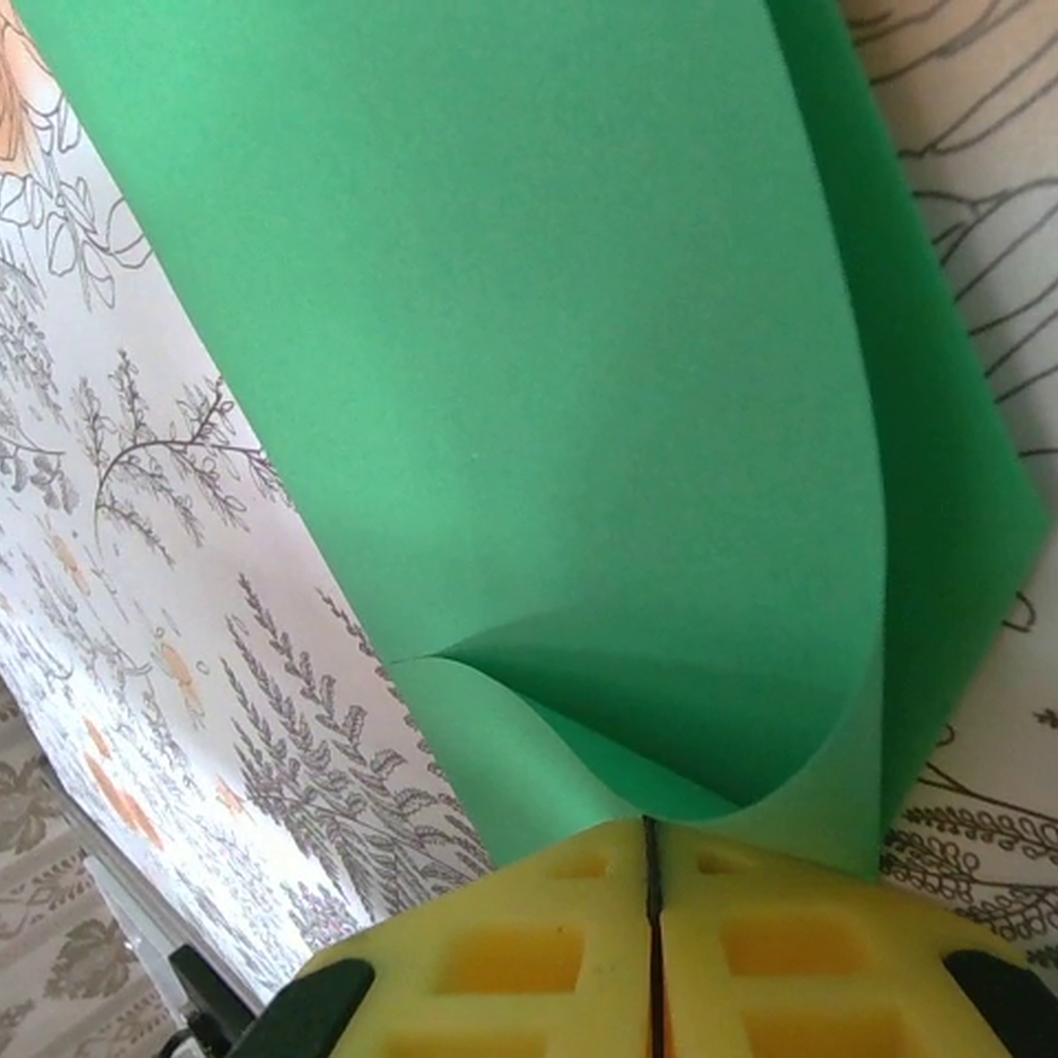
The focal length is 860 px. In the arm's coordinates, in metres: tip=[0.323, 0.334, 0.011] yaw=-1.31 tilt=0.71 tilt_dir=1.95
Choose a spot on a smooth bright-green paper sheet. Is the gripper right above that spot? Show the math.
Smooth bright-green paper sheet: pixel (563, 292)
Where the gripper would land: (665, 847)
Gap right in the picture ≈ -0.010 m
Gap up in the picture ≈ 0.060 m
Picture right, in the arm's axes = (cos(yaw), sin(yaw)) = (cos(-1.31), sin(-1.31)) = (0.258, -0.966)
Picture up, in the arm's axes = (-sin(yaw), cos(yaw)) = (0.966, 0.258)
Move = gap right × picture right + gap up × picture up = -0.010 × (0.258, -0.966) + 0.060 × (0.966, 0.258) = (0.055, 0.025) m
Goal = tip + move = (0.323, 0.334) + (0.055, 0.025) = (0.378, 0.359) m
Length of the move = √(0.055² + 0.025²) = 0.060 m
Lined up (within 0.02 m)? 0.060 ≥ 0.02, so no
